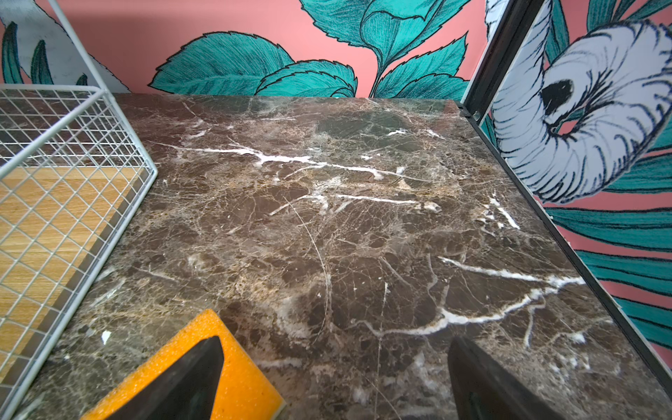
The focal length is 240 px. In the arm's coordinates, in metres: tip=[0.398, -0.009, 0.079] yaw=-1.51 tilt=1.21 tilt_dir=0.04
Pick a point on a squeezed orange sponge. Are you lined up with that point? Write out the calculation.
Squeezed orange sponge: pixel (248, 398)
Where the gripper would land if lowered vertically: (326, 385)
Gap right in the picture ≈ -0.041 m
Gap up in the picture ≈ -0.009 m
Picture right, in the arm's axes = (cos(yaw), sin(yaw)) = (cos(-1.51), sin(-1.51)) = (0.061, -0.998)
Picture up, in the arm's axes = (-sin(yaw), cos(yaw)) = (0.998, 0.061)
Move = gap right × picture right + gap up × picture up = -0.041 × (0.061, -0.998) + (-0.009) × (0.998, 0.061) = (-0.011, 0.040) m
Goal = tip + move = (0.398, -0.009) + (-0.011, 0.040) = (0.387, 0.031) m
Length of the move = √((-0.011)² + 0.040²) = 0.041 m
Lined up (within 0.02 m)? 0.041 ≥ 0.02, so no
